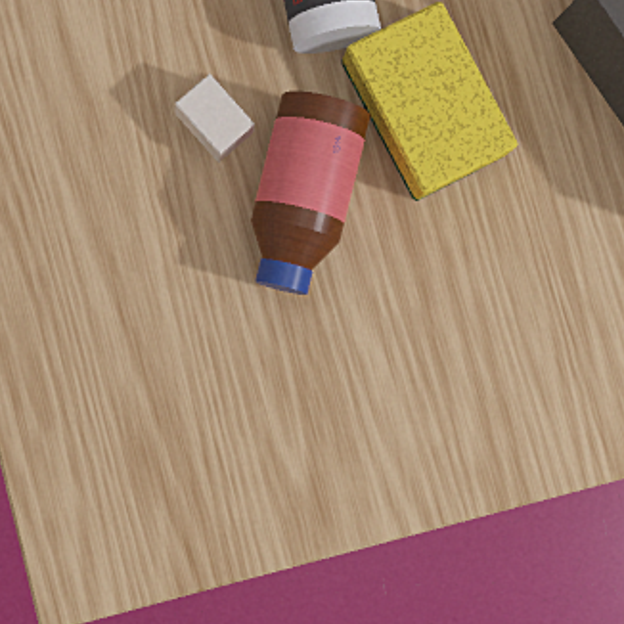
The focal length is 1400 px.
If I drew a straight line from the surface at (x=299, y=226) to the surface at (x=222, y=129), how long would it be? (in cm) 7.4 cm
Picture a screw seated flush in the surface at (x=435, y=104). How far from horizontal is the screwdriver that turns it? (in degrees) 90°
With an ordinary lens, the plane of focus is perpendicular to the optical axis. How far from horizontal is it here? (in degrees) 6°
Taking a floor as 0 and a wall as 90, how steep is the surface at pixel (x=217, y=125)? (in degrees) 0°
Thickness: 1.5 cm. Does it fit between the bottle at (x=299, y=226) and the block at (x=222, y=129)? no
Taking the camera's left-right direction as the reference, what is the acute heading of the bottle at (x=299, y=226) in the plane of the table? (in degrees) 76°
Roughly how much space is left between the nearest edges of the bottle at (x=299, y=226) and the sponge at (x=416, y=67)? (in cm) 0.5 cm
